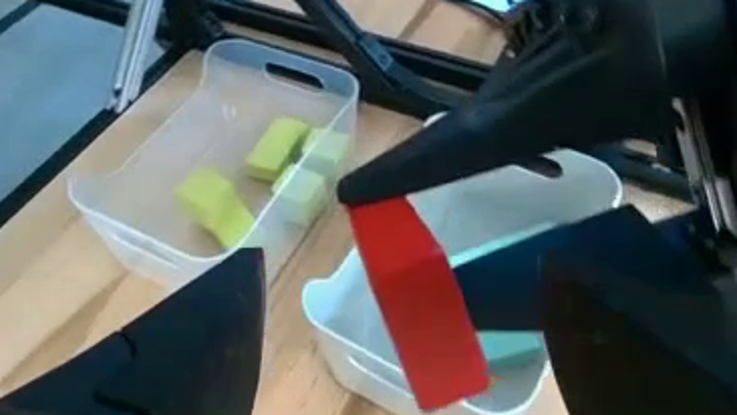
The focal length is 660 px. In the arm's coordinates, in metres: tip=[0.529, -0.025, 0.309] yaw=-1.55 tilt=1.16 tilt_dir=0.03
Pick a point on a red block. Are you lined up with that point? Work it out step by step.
Red block: pixel (403, 256)
Going straight down, the gripper lands at: (408, 298)
Gap right in the picture ≈ 0.000 m
Gap up in the picture ≈ 0.008 m
Picture right, in the arm's axes = (cos(yaw), sin(yaw)) = (cos(-1.55), sin(-1.55)) = (0.021, -1.000)
Picture up, in the arm's axes = (-sin(yaw), cos(yaw)) = (1.000, 0.021)
Move = gap right · picture right + gap up · picture up = 0.000 · (0.021, -1.000) + 0.008 · (1.000, 0.021) = (0.008, 0.000) m
Goal = tip + move = (0.529, -0.025) + (0.008, 0.000) = (0.537, -0.025) m
Length of the move = √(0.008² + 0.000²) = 0.008 m
Lined up (within 0.02 m)? 0.008 < 0.02, so yes
